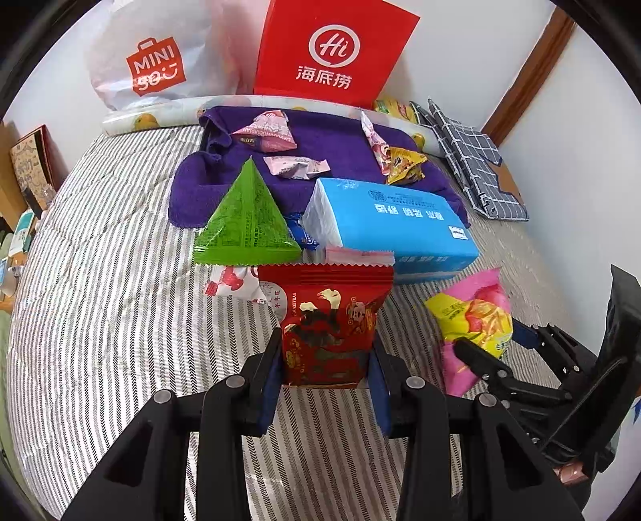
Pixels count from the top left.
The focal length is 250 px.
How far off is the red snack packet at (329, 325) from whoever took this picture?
9.5cm
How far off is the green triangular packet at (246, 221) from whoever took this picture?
15.3cm
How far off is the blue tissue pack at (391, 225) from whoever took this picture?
18.7cm
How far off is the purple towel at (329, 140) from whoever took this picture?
34.5cm
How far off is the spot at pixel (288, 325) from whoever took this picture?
9.5cm
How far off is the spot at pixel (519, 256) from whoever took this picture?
36.5cm
